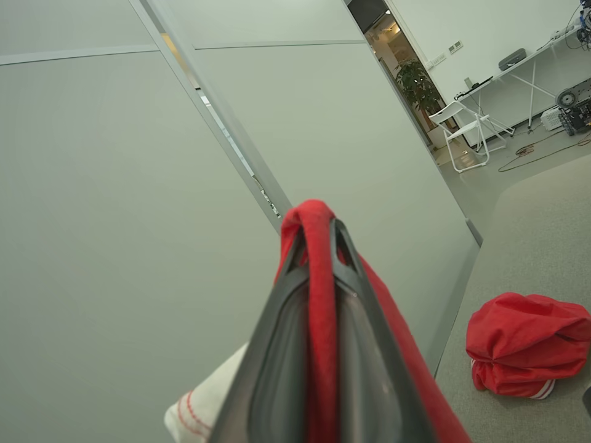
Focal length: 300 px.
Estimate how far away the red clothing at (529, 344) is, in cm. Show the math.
Actual span ≈ 14.4 cm
Opposite edges: (523, 396), (536, 294)
Apparent span = √((536 − 523)² + (396 − 294)²) = 103 px
Distance = focal length × actual span ÷ apparent span = 300 × 14.4 ÷ 103 = 41.9 cm
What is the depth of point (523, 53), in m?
3.253
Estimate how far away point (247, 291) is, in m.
0.632
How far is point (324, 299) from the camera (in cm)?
7.3
